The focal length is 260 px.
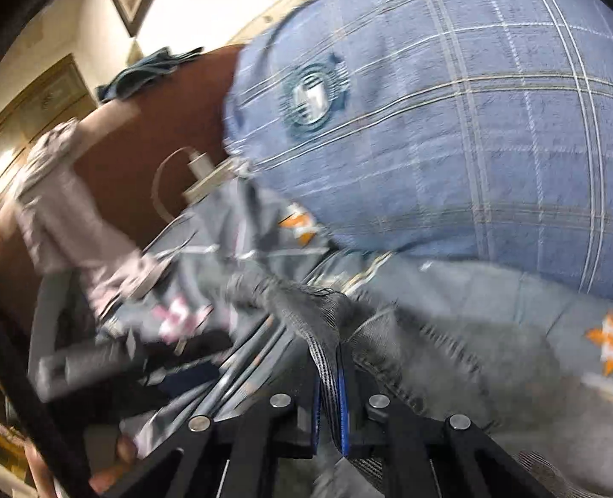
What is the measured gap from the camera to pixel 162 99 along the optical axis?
480 mm

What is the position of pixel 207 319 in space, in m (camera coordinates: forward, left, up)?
(0.353, 0.145, -0.099)

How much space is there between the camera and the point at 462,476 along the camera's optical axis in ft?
0.114

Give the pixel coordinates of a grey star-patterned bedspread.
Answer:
(576, 385)

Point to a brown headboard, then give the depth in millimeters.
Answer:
(150,142), 486 millimeters

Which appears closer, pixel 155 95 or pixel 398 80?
pixel 398 80

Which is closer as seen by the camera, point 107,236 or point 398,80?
point 398,80

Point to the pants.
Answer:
(320,321)

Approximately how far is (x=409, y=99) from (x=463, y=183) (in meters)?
0.122

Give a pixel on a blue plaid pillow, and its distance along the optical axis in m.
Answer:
(470, 129), 0.231 m

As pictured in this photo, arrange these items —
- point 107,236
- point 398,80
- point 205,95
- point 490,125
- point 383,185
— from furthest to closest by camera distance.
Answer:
point 205,95, point 107,236, point 383,185, point 398,80, point 490,125

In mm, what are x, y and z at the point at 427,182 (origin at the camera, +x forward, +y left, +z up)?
(293, -148, 85)

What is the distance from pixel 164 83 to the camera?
47.1 centimetres

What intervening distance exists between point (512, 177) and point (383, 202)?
18.0 cm

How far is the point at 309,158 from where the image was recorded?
41.0 cm

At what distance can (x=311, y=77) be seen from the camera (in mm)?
348

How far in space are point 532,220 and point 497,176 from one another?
64mm

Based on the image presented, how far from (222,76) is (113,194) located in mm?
397

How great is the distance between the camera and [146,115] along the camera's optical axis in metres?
0.465

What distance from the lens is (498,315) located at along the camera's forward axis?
0.733 feet

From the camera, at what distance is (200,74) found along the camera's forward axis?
52.3 centimetres
